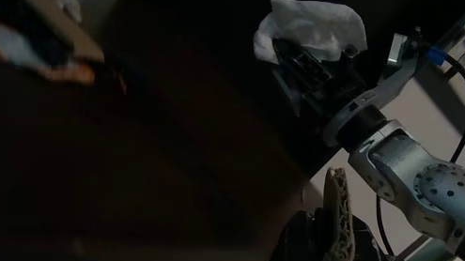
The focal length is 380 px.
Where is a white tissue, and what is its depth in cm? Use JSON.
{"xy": [322, 26], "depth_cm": 36.5}
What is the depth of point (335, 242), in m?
0.082
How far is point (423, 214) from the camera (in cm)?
31.4
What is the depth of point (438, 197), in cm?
30.2
